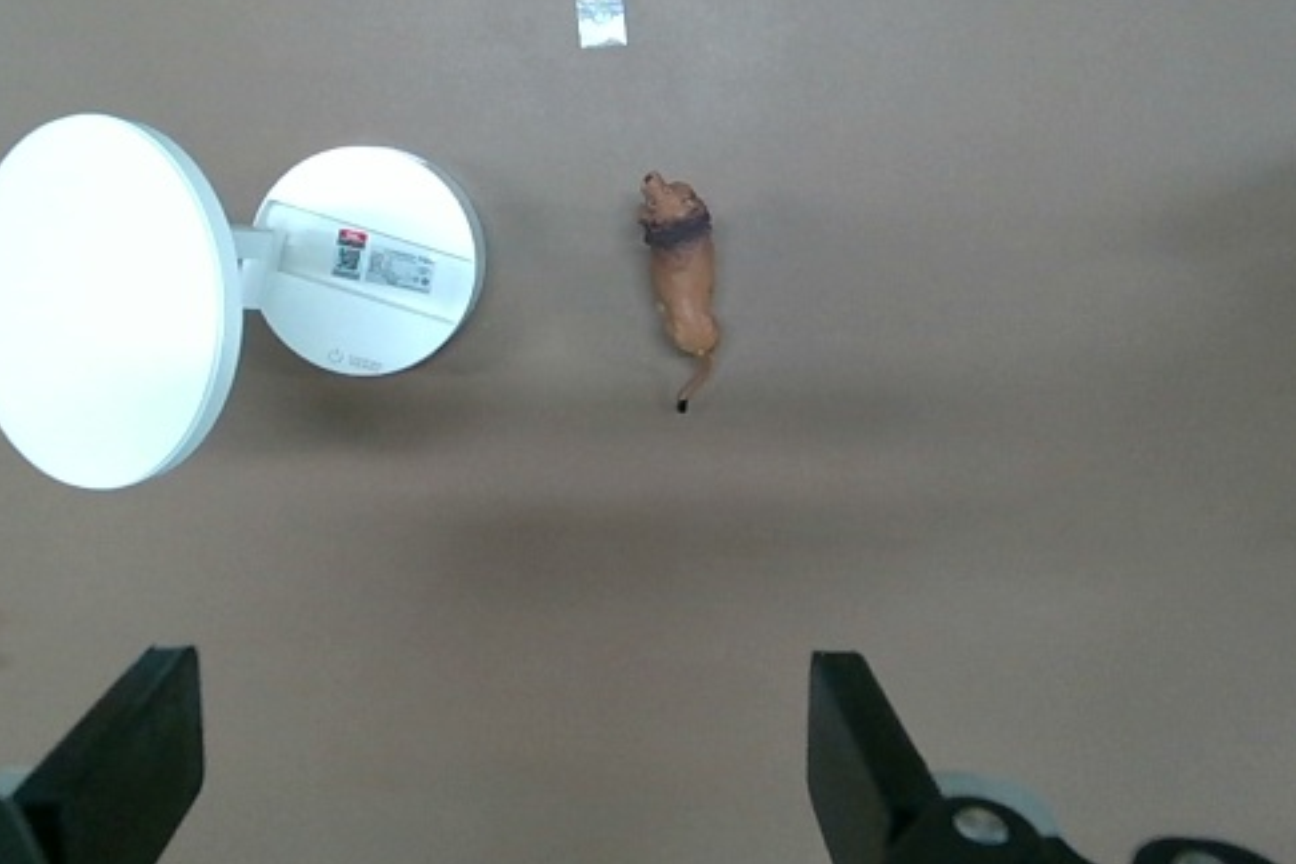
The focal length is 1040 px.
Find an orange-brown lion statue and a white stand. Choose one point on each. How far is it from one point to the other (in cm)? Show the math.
Orange-brown lion statue: at (681, 286), depth ≈ 50.1 cm
White stand: at (366, 262), depth ≈ 52.8 cm
Gap in the image plane ≈ 15.8 cm
Depth gap = 52.8 − 50.1 = 2.7 cm
Total distance = √(gap in the image plane² + depth gap²) = √(15.8² + 2.7²) = 16.0 cm
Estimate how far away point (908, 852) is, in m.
0.10
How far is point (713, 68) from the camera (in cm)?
53.6
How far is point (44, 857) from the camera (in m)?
0.11
